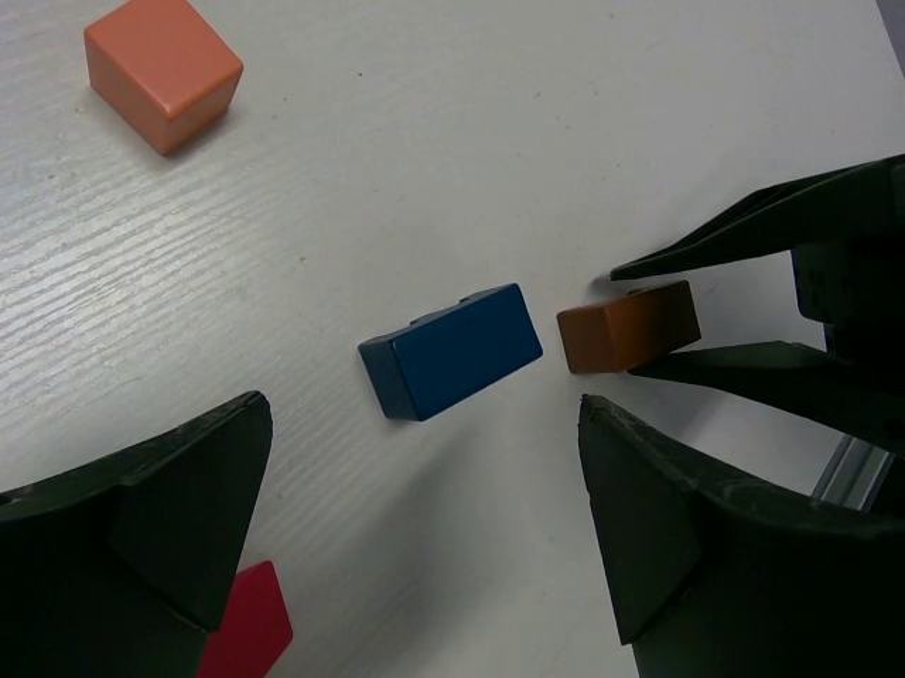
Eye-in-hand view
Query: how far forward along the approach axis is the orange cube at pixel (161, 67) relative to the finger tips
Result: 0.074 m
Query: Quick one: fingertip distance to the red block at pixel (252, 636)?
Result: 0.091 m
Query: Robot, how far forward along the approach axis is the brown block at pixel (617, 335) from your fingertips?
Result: 0.070 m
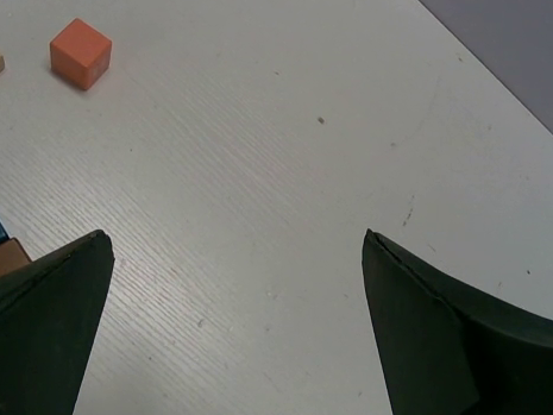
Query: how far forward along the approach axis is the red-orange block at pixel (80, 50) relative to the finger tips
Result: 0.187 m
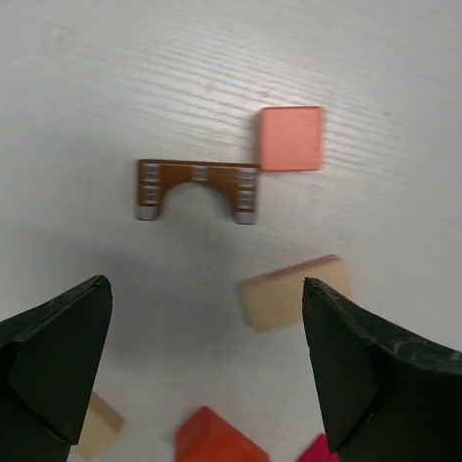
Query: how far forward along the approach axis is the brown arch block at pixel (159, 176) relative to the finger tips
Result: 0.062 m
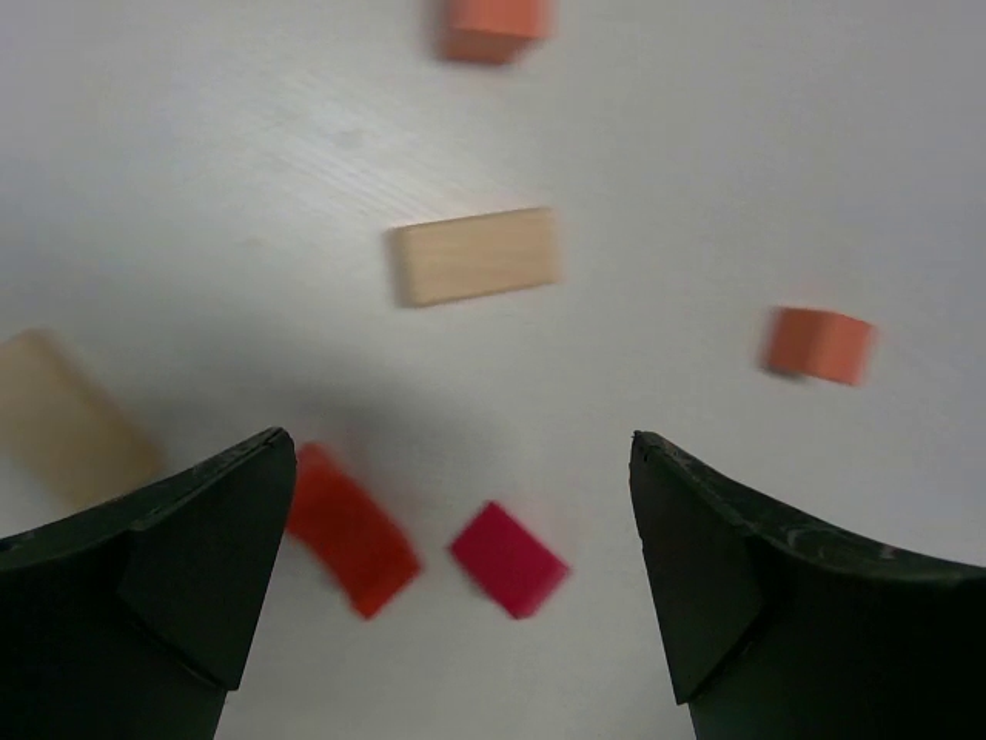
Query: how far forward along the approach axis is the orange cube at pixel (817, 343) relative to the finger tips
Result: 0.102 m
